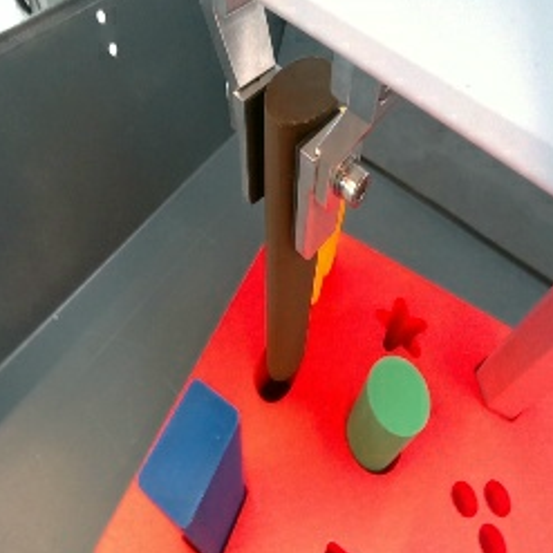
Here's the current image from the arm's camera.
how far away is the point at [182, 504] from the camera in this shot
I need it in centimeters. 10.7
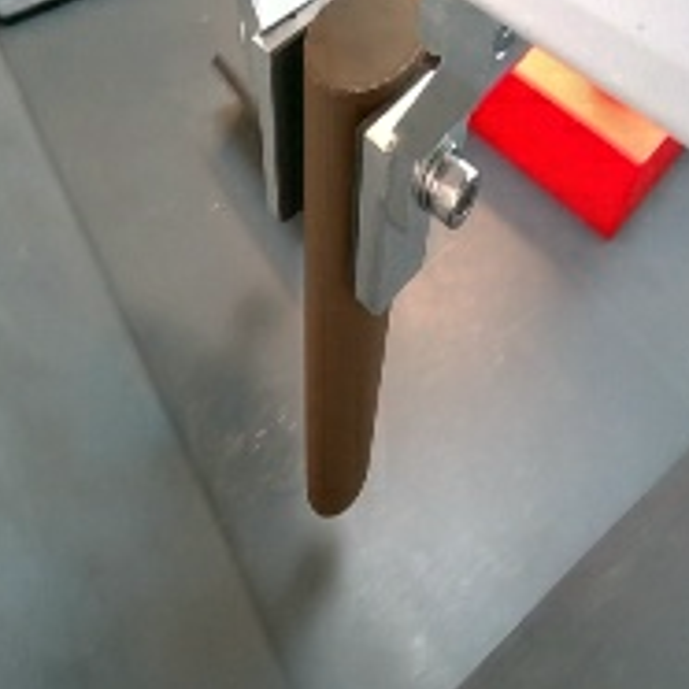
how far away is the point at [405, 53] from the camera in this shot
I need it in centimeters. 11.8
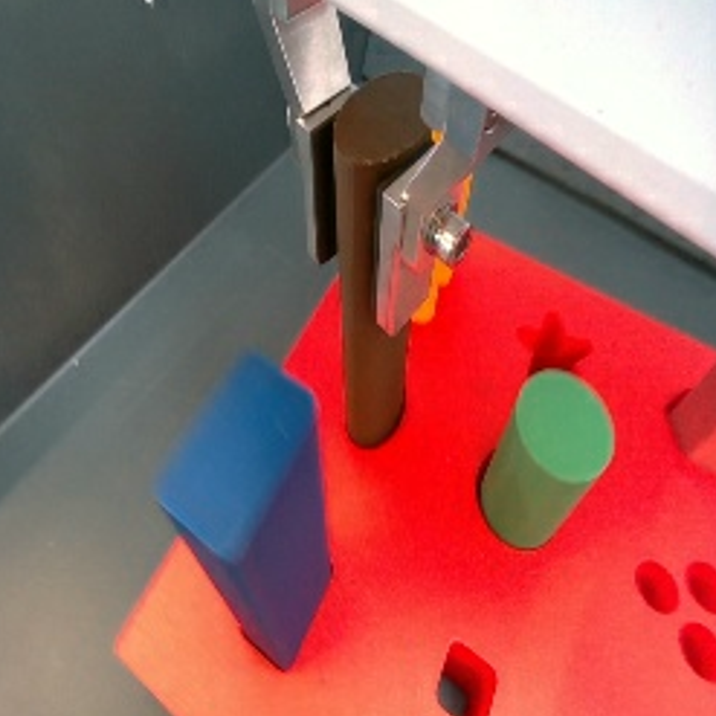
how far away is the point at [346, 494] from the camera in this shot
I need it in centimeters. 19.6
